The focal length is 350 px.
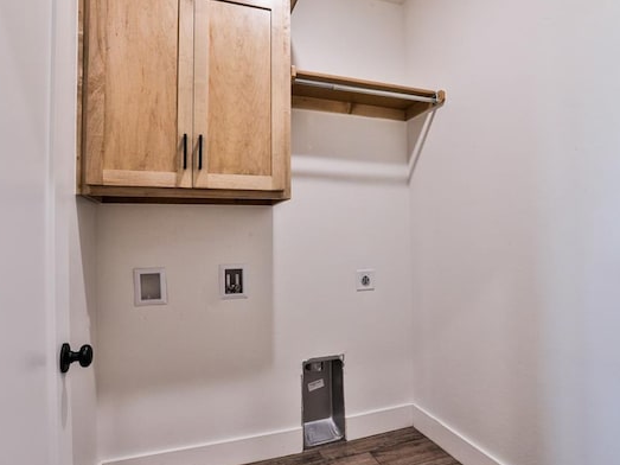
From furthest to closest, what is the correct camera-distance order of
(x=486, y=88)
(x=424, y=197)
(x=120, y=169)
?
(x=424, y=197)
(x=486, y=88)
(x=120, y=169)

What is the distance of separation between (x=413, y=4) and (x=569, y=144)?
135cm

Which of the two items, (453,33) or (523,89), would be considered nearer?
(523,89)

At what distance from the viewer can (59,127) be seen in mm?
989

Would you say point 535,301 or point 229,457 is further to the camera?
point 229,457

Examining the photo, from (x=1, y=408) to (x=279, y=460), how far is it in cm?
147

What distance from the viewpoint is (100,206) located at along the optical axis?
1572mm

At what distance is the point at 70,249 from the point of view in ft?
3.69

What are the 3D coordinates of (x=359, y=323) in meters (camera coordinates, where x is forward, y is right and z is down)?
(1.99, 0.29, 0.52)

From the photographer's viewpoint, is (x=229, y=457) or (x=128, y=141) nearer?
(x=128, y=141)

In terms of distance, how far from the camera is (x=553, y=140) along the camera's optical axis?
4.21 ft

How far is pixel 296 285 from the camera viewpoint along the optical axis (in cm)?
187

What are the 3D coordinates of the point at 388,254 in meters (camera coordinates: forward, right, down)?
(2.06, 0.47, 0.13)

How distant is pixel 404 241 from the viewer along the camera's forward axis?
2093 millimetres

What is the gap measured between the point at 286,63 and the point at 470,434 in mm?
1915

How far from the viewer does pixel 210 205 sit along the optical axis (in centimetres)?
173

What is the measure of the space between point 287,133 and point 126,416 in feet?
4.88

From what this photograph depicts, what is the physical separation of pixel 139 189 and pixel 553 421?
1.78 metres

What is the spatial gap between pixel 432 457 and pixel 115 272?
180cm

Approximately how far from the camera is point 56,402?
0.91m

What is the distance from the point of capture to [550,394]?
4.26 feet

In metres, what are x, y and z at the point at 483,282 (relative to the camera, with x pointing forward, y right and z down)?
(1.60, 0.80, 0.23)

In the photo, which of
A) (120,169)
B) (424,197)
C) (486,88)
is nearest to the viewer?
(120,169)
